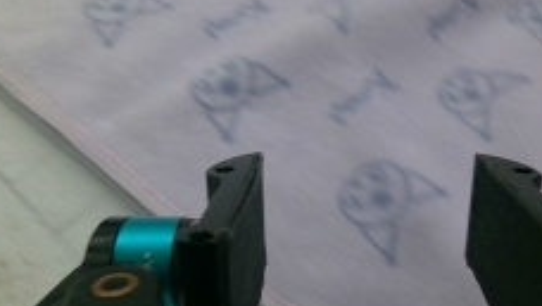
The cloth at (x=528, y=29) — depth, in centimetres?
~19.3 cm
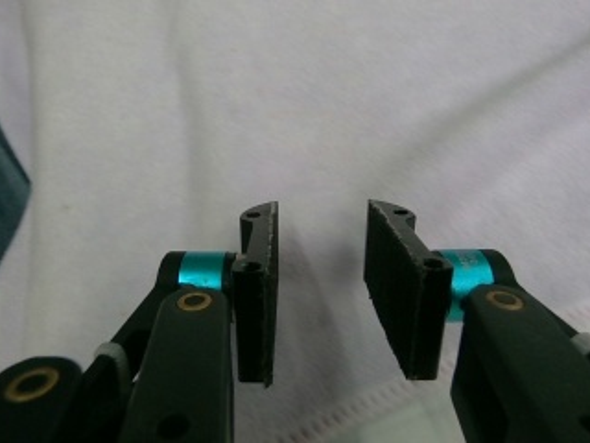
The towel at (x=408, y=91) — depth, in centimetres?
~15.5 cm
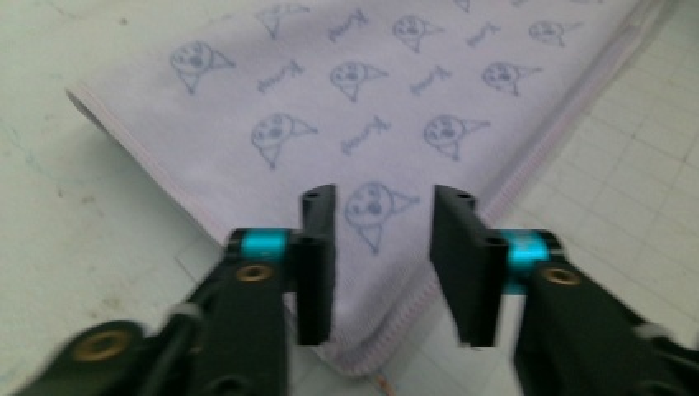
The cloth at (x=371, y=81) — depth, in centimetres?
~19.4 cm
